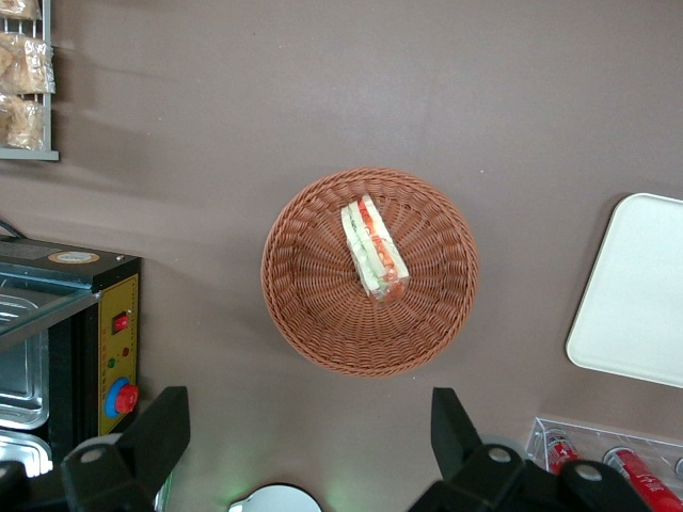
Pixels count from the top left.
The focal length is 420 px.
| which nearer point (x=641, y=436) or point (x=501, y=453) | point (x=501, y=453) |
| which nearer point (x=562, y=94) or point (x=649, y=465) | point (x=562, y=94) |
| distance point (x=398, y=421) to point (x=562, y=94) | 53.6 cm |
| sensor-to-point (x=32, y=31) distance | 55.8 cm |
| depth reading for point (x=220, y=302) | 63.9 cm |
